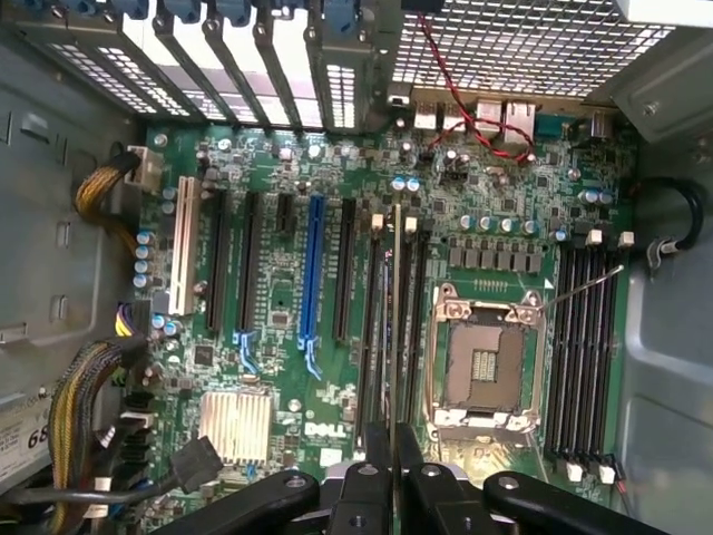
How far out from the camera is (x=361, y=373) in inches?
11.22

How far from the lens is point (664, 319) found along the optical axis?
259 mm

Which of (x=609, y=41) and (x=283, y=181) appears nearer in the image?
(x=609, y=41)

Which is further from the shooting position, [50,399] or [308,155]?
[308,155]

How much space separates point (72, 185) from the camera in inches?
8.99

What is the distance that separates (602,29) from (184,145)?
23.9 centimetres

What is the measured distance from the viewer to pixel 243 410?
10.97 inches

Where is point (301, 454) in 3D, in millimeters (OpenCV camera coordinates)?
(-36, 119, 287)

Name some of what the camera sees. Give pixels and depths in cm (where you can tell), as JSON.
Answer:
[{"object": "socket", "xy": [487, 361], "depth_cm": 28.7}, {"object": "ram", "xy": [396, 302]}]

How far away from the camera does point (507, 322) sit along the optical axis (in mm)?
285

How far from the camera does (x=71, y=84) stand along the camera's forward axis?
0.22m

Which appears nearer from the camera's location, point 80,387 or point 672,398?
point 80,387

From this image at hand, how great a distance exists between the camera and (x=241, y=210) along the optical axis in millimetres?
286

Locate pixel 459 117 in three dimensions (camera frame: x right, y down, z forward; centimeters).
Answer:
(6.5, -9.6, 27.2)

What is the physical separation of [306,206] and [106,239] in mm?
123

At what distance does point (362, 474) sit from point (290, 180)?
0.22 m

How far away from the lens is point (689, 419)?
0.756 ft

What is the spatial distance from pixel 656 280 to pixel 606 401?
0.08 meters
